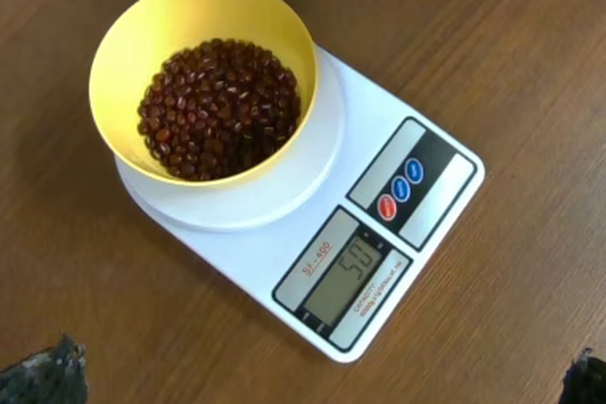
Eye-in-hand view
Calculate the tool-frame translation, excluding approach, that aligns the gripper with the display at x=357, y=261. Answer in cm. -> The sideways and vertical offset from the gripper's axis to the display at x=357, y=261 is 1.5 centimeters to the right and 9.6 centimeters down.
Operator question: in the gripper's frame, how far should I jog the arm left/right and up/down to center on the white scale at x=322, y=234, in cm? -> To line the gripper up with the white scale at x=322, y=234 in its own frame, it should move 0.6 centimeters to the left and 8.3 centimeters down.
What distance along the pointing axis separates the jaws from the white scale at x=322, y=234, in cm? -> Close to 19.6 centimeters.
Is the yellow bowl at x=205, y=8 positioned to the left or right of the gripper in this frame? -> Hmm, left.
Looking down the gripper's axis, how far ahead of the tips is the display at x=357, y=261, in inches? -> Something like 7.4 inches.
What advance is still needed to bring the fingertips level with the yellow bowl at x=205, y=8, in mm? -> Around 245 millimeters forward.
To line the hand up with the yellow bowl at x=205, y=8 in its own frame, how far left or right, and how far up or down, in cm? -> Move the gripper 7.3 centimeters to the left and 3.9 centimeters up.
